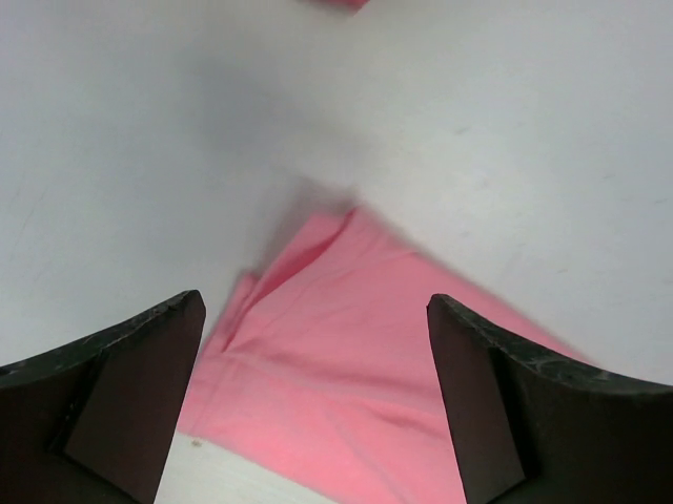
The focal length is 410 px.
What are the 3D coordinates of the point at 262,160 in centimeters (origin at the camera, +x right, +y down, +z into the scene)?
(-3.7, -5.4, 23.3)

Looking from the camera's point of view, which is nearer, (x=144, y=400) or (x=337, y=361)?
(x=144, y=400)

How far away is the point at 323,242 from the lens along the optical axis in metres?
0.248

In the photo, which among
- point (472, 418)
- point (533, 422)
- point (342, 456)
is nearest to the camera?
point (533, 422)

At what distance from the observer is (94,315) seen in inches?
10.24

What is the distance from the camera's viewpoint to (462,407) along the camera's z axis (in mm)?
112

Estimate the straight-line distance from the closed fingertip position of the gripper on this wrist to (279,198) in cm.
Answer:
10.6

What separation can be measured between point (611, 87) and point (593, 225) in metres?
0.078

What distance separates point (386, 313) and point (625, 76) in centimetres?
18.9

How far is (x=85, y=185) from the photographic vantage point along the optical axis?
23.5 centimetres

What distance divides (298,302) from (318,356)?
0.041 m

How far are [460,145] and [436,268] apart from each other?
0.074m

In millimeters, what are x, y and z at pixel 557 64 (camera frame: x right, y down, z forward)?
(124, -104, 220)

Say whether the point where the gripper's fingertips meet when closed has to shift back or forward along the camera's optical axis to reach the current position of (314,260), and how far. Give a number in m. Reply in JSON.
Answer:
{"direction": "forward", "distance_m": 0.102}

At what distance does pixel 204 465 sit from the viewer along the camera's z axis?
29.9 centimetres

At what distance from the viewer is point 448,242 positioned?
250 mm

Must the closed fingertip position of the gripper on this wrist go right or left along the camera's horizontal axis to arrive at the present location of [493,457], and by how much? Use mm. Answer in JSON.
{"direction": "right", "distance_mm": 42}

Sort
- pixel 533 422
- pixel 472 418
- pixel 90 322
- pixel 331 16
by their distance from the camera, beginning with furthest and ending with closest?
pixel 90 322 > pixel 331 16 > pixel 472 418 > pixel 533 422

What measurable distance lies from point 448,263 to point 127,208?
0.194 meters

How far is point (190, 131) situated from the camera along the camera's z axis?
8.93 inches

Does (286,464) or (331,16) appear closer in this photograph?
(331,16)

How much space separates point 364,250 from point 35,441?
199mm

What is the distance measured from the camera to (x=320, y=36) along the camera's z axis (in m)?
0.214

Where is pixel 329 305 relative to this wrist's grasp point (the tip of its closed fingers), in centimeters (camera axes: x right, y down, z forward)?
(0.6, 1.4, 11.2)

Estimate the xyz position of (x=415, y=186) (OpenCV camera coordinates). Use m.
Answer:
(0.051, -0.040, 0.239)

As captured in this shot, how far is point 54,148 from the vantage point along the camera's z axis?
0.228m
